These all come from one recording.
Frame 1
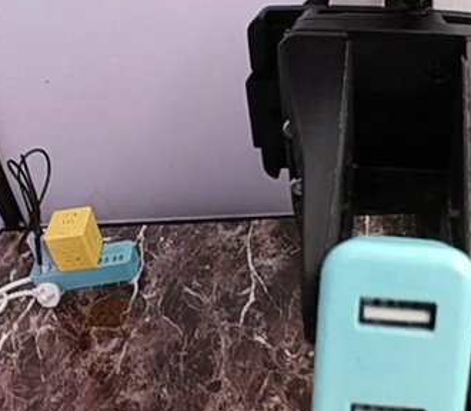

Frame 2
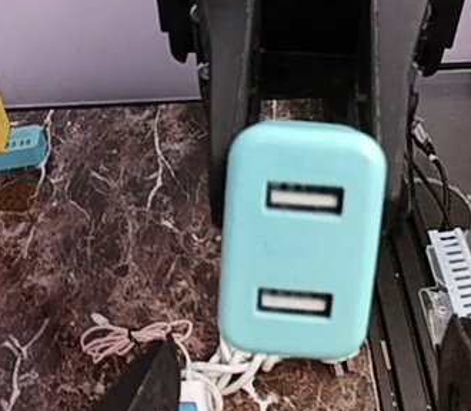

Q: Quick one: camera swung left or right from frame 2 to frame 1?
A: left
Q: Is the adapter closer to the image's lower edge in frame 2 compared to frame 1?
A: no
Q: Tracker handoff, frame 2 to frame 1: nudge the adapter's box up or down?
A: down
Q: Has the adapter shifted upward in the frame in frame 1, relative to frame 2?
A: no
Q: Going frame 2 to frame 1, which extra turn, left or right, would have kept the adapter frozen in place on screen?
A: right
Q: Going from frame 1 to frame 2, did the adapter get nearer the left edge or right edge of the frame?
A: left edge
